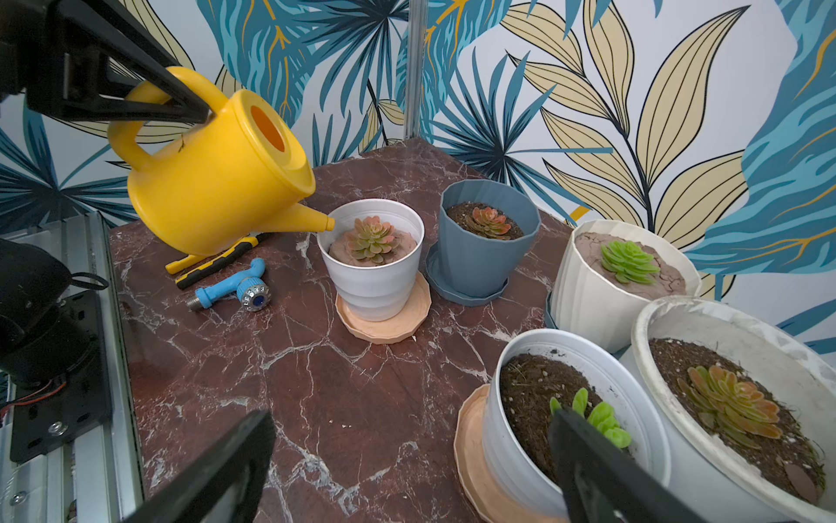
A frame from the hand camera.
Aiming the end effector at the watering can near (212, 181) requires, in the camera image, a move up.
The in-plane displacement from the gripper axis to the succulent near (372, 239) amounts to 49 mm to the left and 53 mm down.
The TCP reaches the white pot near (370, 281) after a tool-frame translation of 46 mm to the left, 76 mm down and 212 mm forward.
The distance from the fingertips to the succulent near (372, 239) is 276 mm.
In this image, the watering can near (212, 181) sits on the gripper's left.
